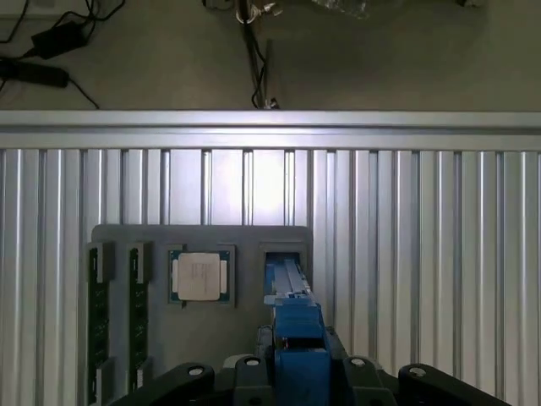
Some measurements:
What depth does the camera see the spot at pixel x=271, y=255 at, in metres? 0.276m.
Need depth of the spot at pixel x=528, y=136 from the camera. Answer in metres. 0.314m.
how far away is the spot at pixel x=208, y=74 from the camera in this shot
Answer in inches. 45.4in.
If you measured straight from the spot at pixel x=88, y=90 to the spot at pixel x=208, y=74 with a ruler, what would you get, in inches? 16.7in.
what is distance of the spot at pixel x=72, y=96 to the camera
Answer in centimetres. 115.4cm.
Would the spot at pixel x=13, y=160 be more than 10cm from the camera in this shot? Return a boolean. True
